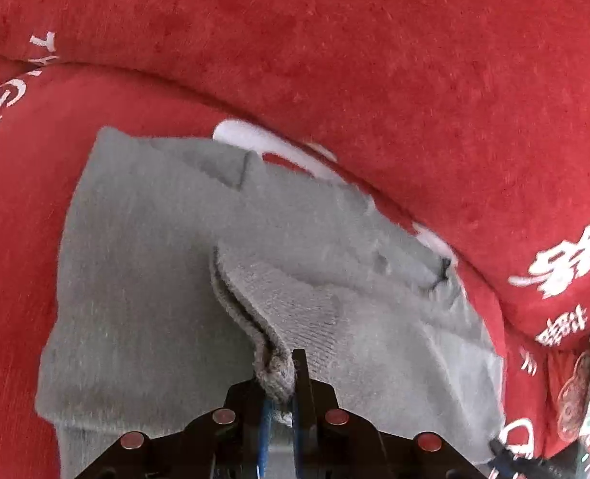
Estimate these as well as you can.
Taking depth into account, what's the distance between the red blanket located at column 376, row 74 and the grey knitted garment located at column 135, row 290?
168 millimeters
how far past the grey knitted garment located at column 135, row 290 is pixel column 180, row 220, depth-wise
27 millimeters
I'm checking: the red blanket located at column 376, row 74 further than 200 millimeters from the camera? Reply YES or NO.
NO
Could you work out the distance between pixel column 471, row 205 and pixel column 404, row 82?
131 millimeters
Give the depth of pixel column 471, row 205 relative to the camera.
224 millimeters
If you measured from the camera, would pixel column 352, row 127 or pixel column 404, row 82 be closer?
pixel column 404, row 82
